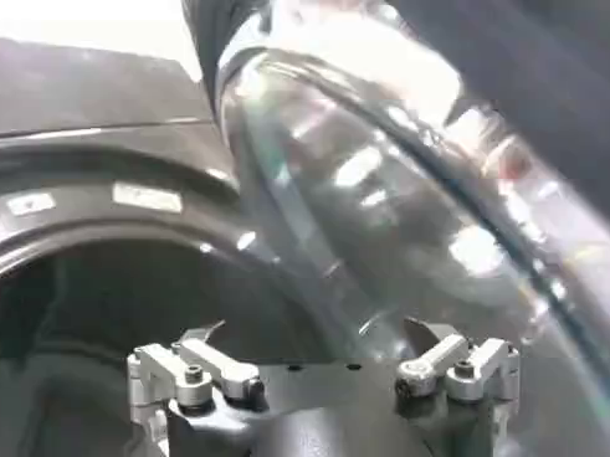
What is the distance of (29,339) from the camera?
0.299 meters

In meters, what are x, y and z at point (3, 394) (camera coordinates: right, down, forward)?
(-0.208, 0.114, 0.276)

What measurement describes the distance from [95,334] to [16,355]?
57 millimetres

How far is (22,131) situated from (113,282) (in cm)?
16.6

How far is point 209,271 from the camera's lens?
429 millimetres

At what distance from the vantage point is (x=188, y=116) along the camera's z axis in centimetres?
56.2

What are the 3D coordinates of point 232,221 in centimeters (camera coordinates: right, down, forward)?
(-8.2, -0.8, 46.4)

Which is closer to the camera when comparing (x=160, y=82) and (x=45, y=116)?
(x=45, y=116)

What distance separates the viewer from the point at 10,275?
0.294 meters

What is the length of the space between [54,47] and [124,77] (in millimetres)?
80

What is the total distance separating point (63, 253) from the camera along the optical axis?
0.329 metres

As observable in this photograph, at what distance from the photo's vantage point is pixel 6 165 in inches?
12.30

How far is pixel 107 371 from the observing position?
33.3cm

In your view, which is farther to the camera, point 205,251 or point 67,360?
point 205,251

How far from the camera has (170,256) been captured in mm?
400

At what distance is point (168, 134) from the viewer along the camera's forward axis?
50.8 centimetres

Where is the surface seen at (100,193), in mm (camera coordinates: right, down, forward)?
(-186, -32, 369)

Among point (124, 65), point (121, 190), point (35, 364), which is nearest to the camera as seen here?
point (35, 364)

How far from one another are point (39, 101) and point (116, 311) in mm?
230

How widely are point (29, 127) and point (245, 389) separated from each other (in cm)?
37.5

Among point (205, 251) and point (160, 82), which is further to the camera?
point (160, 82)

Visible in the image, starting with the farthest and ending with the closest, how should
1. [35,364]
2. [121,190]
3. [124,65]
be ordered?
1. [124,65]
2. [121,190]
3. [35,364]

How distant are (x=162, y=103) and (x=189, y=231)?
216mm
